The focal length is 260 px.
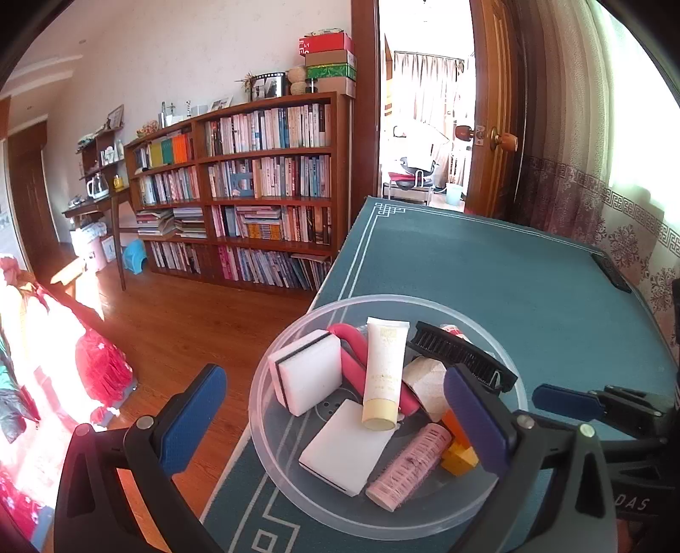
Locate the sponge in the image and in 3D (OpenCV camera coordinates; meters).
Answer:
[307, 372], at (-0.020, 0.058, 0.180)

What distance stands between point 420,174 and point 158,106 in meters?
2.52

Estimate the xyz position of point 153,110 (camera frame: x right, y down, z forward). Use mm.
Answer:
(-1299, -1287, 1179)

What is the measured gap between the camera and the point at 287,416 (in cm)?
19.4

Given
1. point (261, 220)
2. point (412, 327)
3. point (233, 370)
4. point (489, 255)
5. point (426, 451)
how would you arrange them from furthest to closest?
point (261, 220) → point (233, 370) → point (489, 255) → point (412, 327) → point (426, 451)

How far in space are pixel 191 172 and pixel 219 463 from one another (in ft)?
4.80

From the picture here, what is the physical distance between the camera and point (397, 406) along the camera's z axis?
0.16m

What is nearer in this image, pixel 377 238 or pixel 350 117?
pixel 377 238

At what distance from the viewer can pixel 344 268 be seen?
1.236ft

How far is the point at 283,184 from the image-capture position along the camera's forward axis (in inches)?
46.64

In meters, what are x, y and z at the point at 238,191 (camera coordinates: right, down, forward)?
(-0.518, -0.531, 1.254)

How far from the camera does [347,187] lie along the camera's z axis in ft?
3.98

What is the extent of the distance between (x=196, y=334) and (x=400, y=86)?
4.36 meters

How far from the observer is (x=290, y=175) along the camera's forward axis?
1.15m

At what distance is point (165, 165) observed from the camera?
1.26 meters

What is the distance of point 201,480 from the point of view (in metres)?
0.62

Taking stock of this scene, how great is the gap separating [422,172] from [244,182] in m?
2.02

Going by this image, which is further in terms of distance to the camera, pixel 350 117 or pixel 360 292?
pixel 350 117
